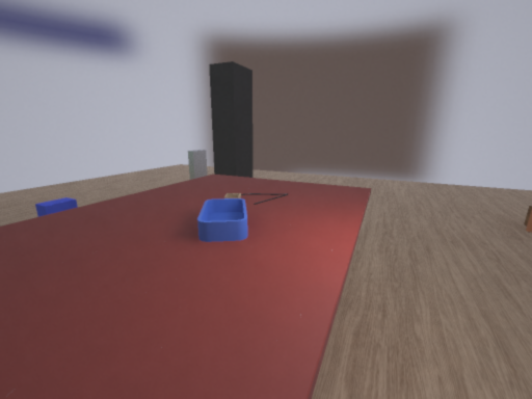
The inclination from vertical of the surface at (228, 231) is 0 degrees.
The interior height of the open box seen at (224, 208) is 5 centimetres.
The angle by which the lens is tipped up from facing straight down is 75 degrees.
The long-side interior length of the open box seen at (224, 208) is 23 centimetres.
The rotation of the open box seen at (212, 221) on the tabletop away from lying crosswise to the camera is 83 degrees.
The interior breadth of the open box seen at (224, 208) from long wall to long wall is 12 centimetres.
